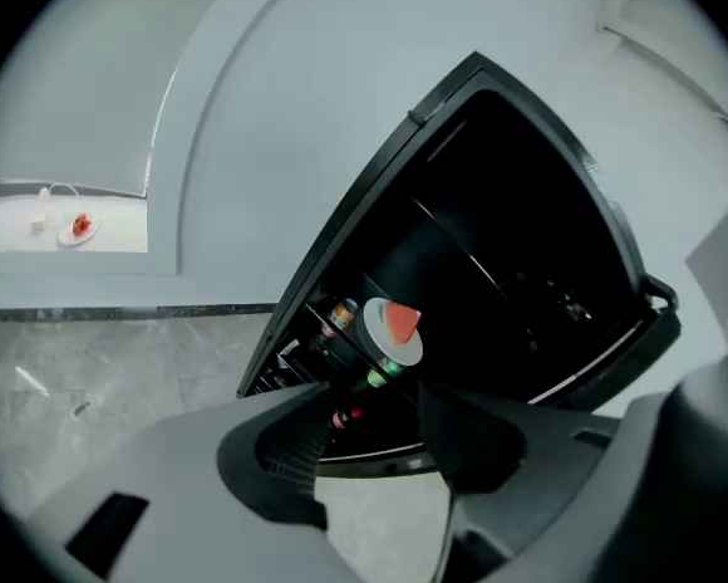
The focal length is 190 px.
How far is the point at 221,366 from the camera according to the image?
665 mm

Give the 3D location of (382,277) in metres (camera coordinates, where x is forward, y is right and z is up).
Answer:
(0.516, 0.050, 0.040)

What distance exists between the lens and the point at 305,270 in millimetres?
257

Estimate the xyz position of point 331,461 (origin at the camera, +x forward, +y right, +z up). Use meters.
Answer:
(0.448, -0.103, -0.502)

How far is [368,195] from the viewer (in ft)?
0.622

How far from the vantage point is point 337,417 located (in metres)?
0.498

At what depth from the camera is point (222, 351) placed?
0.705 metres

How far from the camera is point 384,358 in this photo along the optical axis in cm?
31.8

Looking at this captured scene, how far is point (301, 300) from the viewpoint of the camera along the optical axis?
0.279 metres

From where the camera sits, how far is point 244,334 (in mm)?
819

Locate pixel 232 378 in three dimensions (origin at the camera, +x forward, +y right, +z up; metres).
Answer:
(0.666, -0.546, -0.357)

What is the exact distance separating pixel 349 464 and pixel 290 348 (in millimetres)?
340

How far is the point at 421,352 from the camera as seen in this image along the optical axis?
0.365 metres
